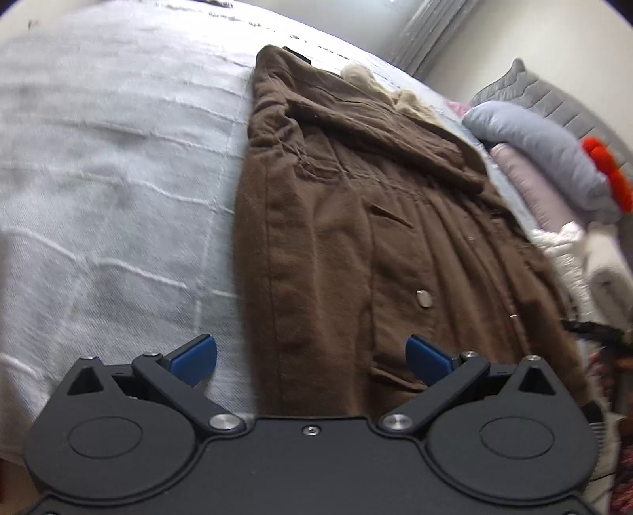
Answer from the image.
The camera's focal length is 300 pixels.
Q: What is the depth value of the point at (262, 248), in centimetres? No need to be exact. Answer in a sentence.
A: In camera coordinates, the point at (262, 248) has a depth of 16 cm.
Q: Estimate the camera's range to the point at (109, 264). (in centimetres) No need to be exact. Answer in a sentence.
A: The z-distance from the camera to the point at (109, 264) is 13 cm.
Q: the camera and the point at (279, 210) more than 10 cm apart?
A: yes
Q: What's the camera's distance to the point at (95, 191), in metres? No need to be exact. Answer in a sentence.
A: The point at (95, 191) has a depth from the camera of 0.15 m.
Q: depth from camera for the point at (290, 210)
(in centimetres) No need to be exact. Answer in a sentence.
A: The distance from the camera to the point at (290, 210) is 18 cm.
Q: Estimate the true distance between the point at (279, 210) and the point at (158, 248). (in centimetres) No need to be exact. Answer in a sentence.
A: A string stretched from the point at (279, 210) to the point at (158, 248) would measure 8 cm.
